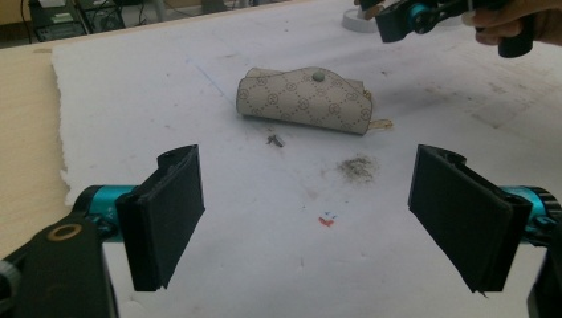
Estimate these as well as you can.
whats closer to the camera the point at column 393, row 198 or the pouch located at column 305, row 100
the point at column 393, row 198
In terms of depth, which comes first from the camera: the point at column 216, row 37 or the point at column 326, row 245?
the point at column 326, row 245
Distance of the point at column 284, row 82 from the lens in millimetres?
234 mm
How far away does the point at column 239, row 20 sit from the point where this was shot in millimetres?
424 mm
please estimate depth for the point at column 355, row 223
Use millimetres.
178 mm
How far off is the point at column 332, row 302 from whoever took this picture in millimetres?
144 mm
